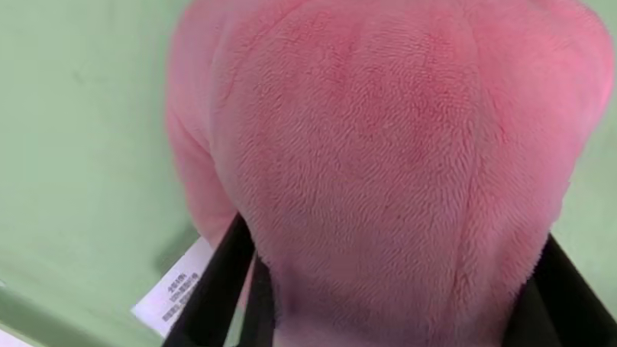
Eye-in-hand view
The distance between the lens and point (539, 71) is 89 millimetres.
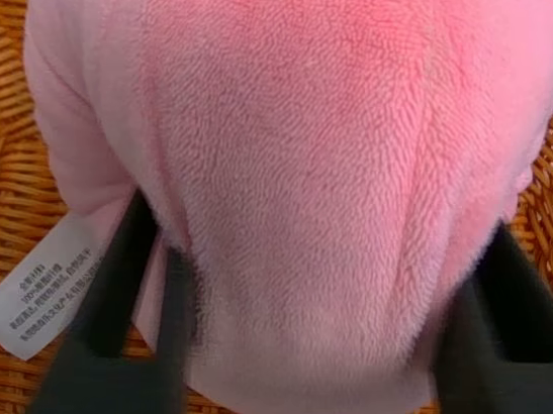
The distance between the lens and point (435, 66) is 75 millimetres.
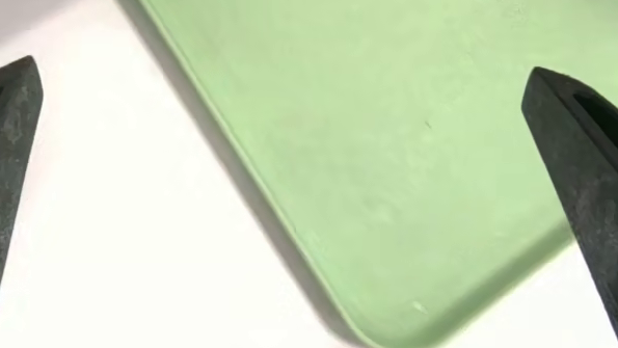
The distance between the lens and point (176, 3) is 303 millimetres.
